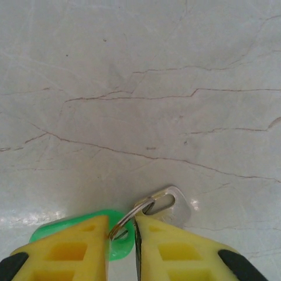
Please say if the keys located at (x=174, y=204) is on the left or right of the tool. Right
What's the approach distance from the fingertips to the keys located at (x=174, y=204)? 0.010 metres
